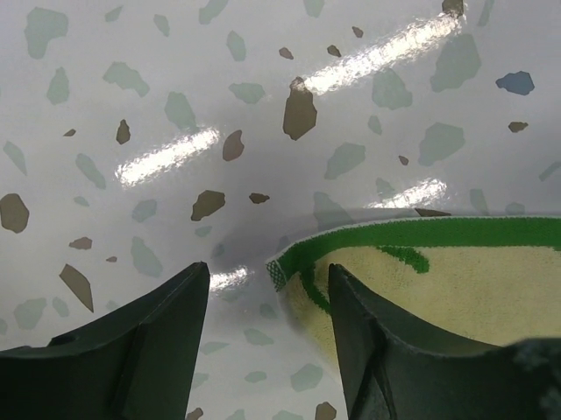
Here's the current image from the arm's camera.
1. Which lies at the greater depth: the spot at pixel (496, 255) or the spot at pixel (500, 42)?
the spot at pixel (496, 255)
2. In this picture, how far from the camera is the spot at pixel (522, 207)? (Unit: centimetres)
15.6cm
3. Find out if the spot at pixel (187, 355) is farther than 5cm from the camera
yes
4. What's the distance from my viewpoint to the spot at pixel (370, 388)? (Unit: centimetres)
7.9cm
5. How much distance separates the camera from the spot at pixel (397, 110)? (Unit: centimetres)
14.5cm
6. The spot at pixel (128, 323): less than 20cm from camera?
yes
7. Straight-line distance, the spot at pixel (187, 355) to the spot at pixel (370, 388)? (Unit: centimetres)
6.3cm
